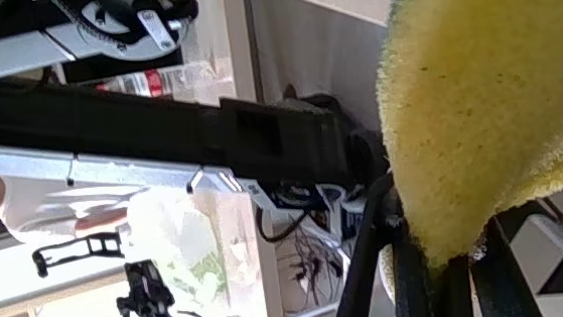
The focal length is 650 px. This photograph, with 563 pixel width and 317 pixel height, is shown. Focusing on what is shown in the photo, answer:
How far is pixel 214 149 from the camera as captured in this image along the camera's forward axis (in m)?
0.495

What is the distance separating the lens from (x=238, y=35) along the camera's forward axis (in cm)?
129.9

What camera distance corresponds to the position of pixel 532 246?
1.811 ft

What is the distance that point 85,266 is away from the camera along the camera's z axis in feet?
9.159

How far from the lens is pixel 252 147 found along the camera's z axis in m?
0.516

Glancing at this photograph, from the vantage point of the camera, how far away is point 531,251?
0.551 metres

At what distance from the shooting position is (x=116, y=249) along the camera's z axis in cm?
259.3

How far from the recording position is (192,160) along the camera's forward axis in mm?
483
